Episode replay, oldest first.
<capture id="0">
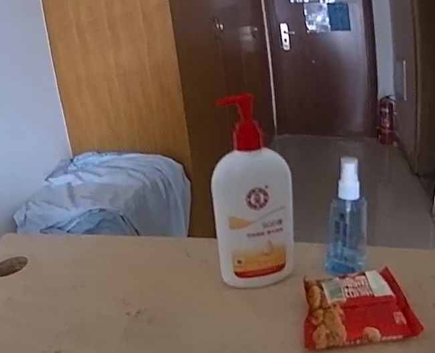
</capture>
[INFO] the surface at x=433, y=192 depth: 241 cm
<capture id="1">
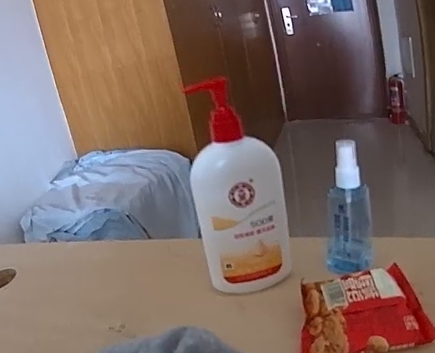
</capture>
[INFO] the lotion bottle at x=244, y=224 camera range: 35 cm
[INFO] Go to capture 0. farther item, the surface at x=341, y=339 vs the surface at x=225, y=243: the surface at x=225, y=243
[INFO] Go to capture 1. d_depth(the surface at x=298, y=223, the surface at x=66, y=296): 166 cm
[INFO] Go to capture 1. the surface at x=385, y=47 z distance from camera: 352 cm
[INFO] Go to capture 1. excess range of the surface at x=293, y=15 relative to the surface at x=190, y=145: 197 cm
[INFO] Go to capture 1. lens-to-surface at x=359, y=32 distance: 355 cm
